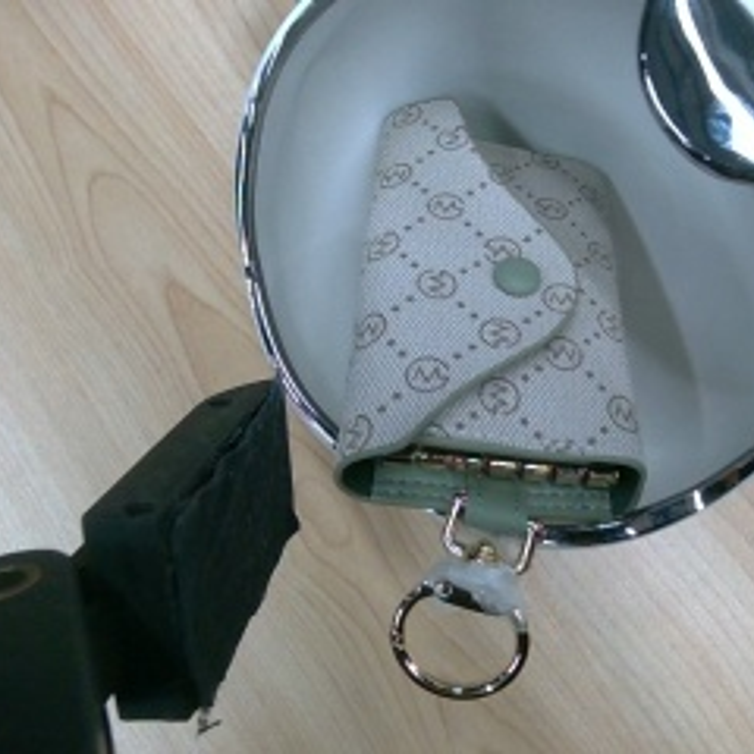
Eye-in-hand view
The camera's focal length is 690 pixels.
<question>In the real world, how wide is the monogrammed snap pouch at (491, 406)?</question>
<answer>Best guess: 2.4 inches.</answer>
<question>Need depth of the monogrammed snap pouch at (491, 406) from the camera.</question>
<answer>It's roughly 5.4 inches from the lens.</answer>
